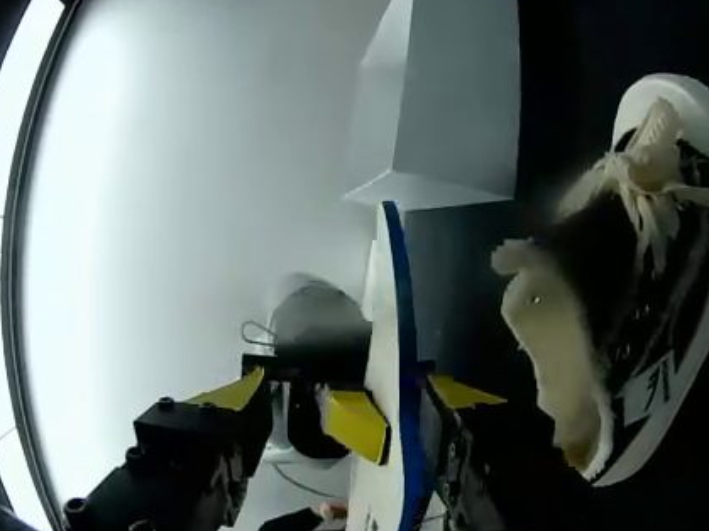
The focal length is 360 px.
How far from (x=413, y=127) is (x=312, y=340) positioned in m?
0.217

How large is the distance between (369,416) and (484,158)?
28.9 cm

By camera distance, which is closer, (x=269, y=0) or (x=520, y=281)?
(x=520, y=281)

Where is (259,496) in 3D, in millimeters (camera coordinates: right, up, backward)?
(-472, -1182, -1500)

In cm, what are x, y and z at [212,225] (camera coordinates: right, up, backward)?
(-60.8, 16.7, -144.2)

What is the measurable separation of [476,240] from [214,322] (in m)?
1.348

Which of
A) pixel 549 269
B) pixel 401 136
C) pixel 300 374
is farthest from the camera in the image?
pixel 401 136

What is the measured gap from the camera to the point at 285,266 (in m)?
1.509

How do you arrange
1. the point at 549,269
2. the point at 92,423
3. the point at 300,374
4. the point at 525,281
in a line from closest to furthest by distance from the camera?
1. the point at 549,269
2. the point at 525,281
3. the point at 300,374
4. the point at 92,423

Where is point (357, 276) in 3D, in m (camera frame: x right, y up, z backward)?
(0.014, -0.048, -1.576)

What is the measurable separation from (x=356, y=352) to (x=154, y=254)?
1.477 m

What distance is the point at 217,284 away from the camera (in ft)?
4.834

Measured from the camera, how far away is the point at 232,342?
152.3 cm

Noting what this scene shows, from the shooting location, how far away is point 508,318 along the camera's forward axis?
0.608 feet

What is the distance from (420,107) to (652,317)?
278 mm

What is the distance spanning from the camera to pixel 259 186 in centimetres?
145.1

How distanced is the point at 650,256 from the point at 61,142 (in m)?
2.042

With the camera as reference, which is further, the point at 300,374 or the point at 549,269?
the point at 300,374

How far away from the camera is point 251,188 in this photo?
1.446m

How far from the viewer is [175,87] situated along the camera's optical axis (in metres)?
1.323

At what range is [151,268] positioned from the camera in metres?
1.418

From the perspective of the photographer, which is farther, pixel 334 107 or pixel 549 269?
pixel 334 107

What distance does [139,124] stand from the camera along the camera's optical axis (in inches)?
52.12
